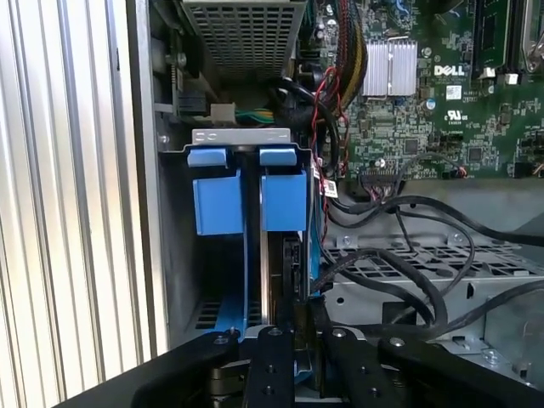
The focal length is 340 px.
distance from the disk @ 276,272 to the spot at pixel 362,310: 9 cm
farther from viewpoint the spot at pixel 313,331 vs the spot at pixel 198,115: the spot at pixel 198,115
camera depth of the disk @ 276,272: 17 cm
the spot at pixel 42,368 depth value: 32 cm
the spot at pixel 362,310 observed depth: 22 cm
